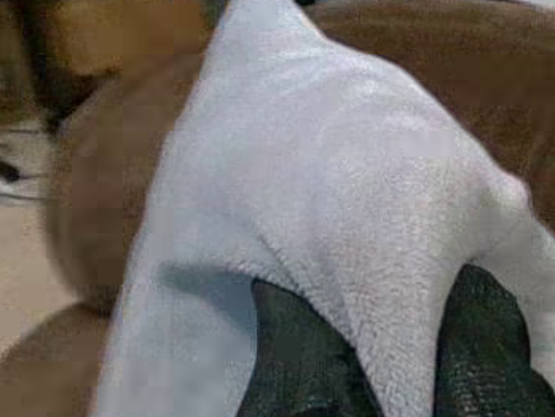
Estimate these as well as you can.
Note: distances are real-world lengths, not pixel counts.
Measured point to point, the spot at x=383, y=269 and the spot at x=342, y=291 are 5 mm apart.
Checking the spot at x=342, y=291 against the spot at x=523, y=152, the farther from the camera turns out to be the spot at x=523, y=152.
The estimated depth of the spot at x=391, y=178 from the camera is 74 mm.
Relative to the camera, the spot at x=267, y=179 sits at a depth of 93 mm.
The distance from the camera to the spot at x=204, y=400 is 113 mm.
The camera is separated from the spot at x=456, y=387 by 59 mm.
